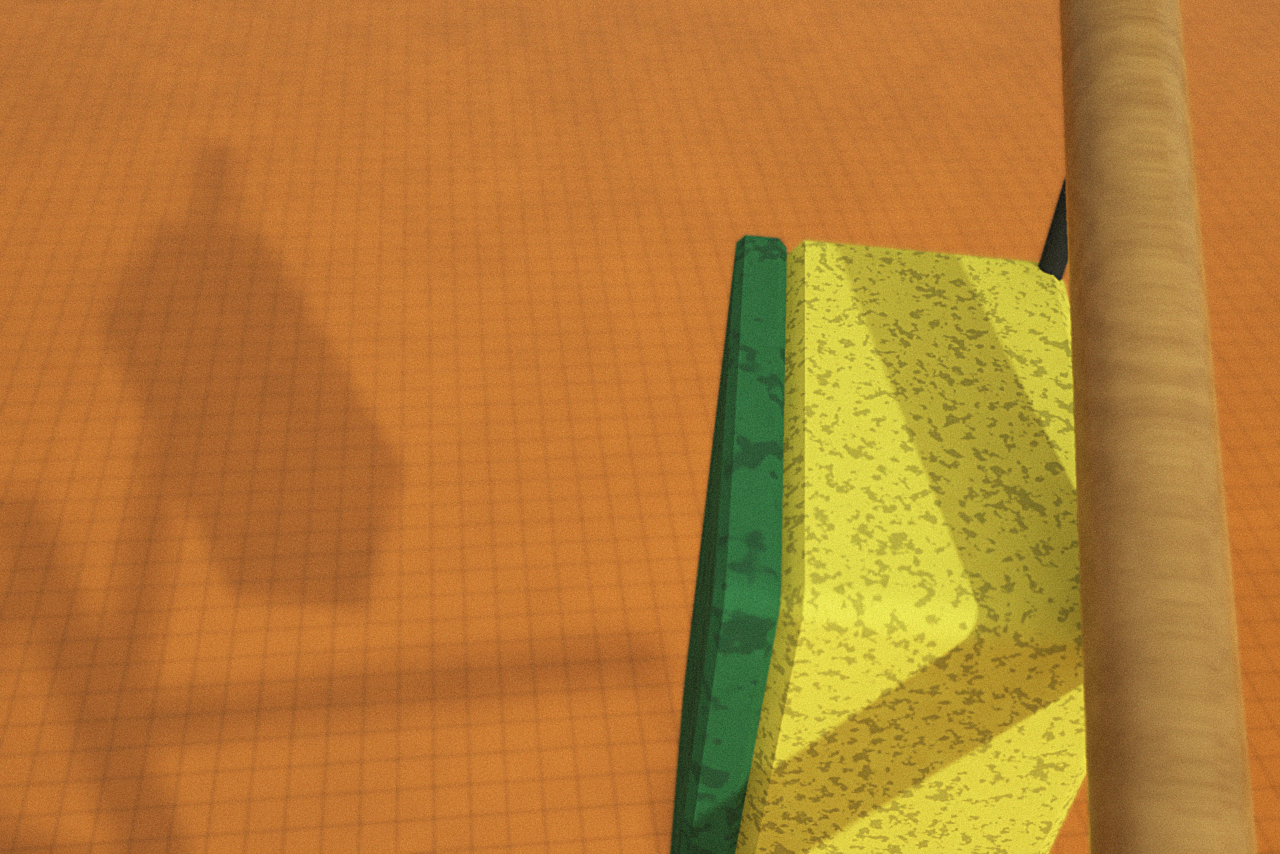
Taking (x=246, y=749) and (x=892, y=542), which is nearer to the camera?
(x=892, y=542)

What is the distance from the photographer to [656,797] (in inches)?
15.45

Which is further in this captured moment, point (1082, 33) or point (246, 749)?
point (246, 749)

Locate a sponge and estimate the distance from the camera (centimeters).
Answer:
(885, 562), 12.5 centimeters

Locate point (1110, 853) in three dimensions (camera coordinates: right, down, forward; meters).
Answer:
(0.035, 0.031, 0.102)

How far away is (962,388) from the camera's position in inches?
5.67

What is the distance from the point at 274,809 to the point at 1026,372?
0.978 feet

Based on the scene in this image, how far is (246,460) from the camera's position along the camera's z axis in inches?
19.07

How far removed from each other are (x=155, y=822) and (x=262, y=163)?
33.8cm

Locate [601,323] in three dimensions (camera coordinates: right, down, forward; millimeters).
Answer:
(-15, -41, 552)

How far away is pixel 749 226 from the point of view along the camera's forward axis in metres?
0.61

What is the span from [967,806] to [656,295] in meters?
0.44

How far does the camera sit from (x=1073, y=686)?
0.12 metres

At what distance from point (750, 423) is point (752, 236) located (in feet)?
0.11

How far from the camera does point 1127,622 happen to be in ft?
0.35

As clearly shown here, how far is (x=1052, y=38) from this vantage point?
2.492 ft

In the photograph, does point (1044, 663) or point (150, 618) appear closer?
point (1044, 663)

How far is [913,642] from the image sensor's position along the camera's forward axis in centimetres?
12.3
